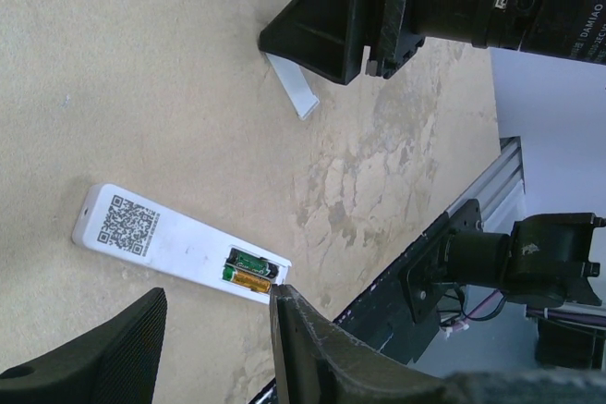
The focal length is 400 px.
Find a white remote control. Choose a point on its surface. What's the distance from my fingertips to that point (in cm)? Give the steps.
Where the fingertips would meet: pixel (223, 290), depth ≈ 14.8 cm
White remote control: pixel (170, 242), depth ≈ 22.6 cm
Ahead = object depth - fingertip depth = 22.6 - 14.8 = 7.8 cm
Right of the fingertips ≈ -3.4 cm
Down from the fingertips ≈ -1.4 cm
Total distance = √(ahead² + right² + down²) = √(7.8² + (-3.4)² + (-1.4)²) = 8.6 cm
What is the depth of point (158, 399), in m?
0.25
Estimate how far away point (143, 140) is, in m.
0.23
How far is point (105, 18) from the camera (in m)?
0.22
